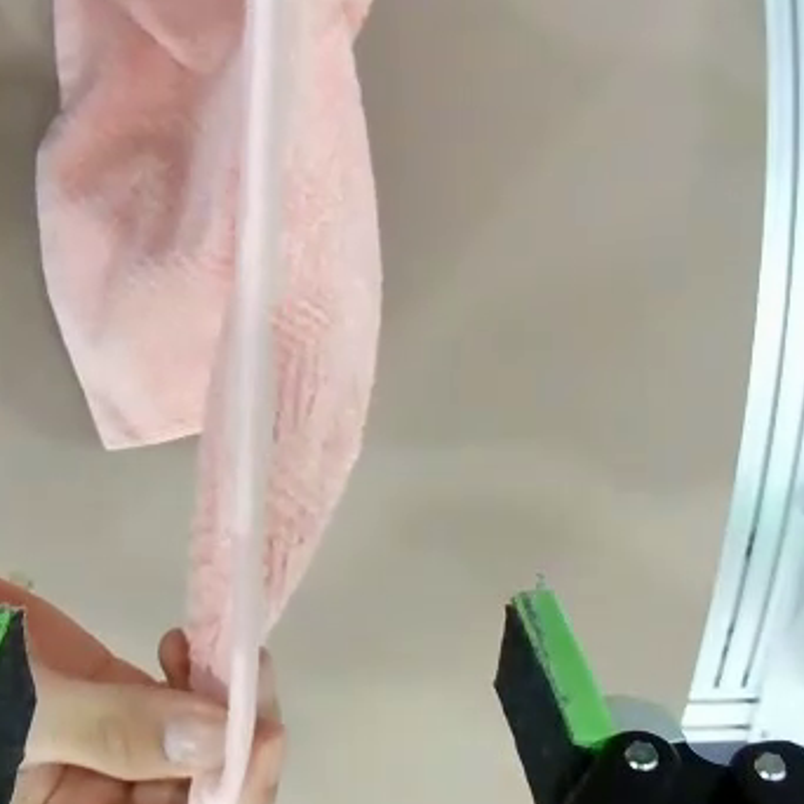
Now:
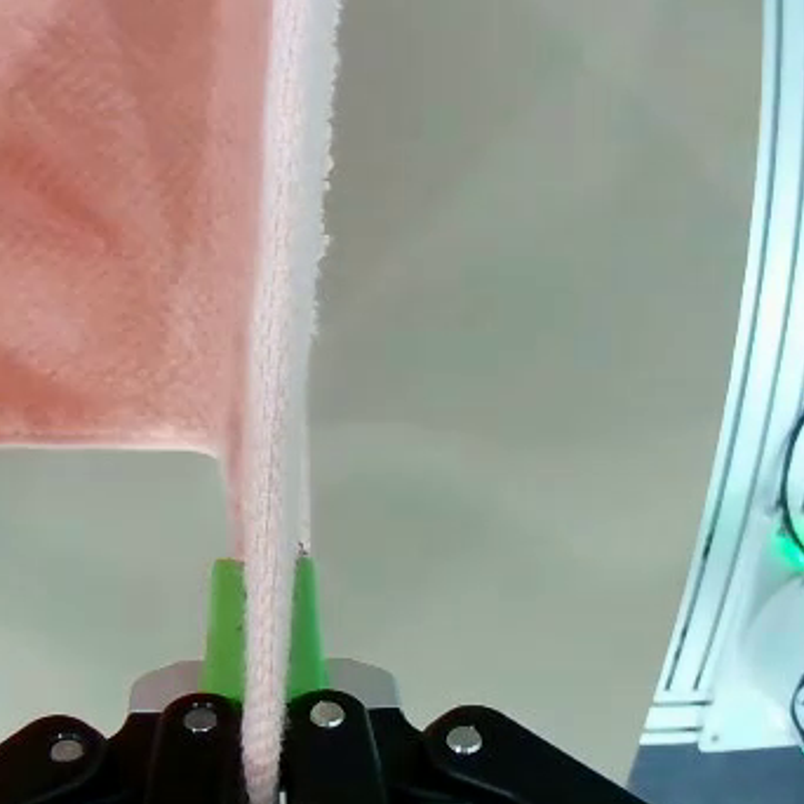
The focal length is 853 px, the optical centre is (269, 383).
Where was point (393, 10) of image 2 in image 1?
[423, 52]
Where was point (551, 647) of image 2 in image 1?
[590, 633]
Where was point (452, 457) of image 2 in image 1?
[491, 454]
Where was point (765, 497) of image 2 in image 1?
[803, 497]
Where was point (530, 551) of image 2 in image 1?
[566, 541]
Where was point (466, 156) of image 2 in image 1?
[493, 180]
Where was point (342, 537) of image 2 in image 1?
[393, 529]
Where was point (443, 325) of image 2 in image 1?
[478, 333]
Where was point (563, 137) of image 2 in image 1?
[580, 159]
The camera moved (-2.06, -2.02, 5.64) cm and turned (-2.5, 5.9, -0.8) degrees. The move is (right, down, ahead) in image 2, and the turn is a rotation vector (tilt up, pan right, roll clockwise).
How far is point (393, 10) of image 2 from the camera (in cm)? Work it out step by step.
Match in image 1: (423, 52)
Lens distortion: too large to triangulate
Depth ≈ 42.9 cm
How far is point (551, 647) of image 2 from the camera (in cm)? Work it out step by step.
Match in image 1: (590, 633)
Lens distortion: too large to triangulate
Depth ≈ 51.3 cm
